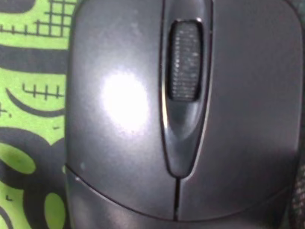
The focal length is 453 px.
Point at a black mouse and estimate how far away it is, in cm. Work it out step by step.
Pixel: (182, 98)
Edges: (66, 103), (300, 103)
Apparent size = 300 - 66 = 234 px
Physical size ≈ 5.8 cm
Depth = focal length · physical size / apparent size = 453 · 5.8 / 234 = 11.2 cm
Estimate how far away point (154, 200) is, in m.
0.11
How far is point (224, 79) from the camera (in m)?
0.11
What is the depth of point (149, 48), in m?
0.11
